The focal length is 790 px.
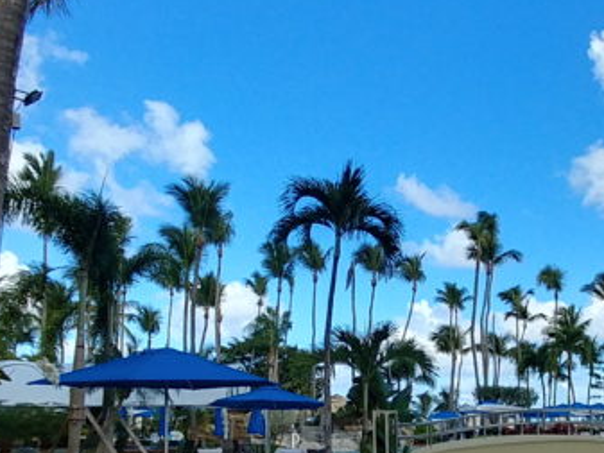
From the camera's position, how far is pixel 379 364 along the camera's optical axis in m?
18.0

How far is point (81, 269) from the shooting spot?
59.3ft

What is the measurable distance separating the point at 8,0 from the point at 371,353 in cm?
1229

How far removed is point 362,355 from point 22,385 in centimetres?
850

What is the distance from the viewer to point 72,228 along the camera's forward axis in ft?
57.3

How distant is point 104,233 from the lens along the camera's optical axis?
57.8ft

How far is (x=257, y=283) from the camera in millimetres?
71472

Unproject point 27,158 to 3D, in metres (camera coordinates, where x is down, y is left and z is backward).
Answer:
(-1.63, 7.09, -23.17)

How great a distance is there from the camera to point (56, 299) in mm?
39200

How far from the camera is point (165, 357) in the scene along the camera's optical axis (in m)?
10.9

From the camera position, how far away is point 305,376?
63346mm

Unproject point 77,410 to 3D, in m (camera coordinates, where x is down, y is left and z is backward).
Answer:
(3.36, 3.88, -14.64)

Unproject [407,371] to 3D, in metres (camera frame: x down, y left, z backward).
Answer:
(6.37, -4.70, -33.79)

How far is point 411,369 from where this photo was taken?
3405 cm
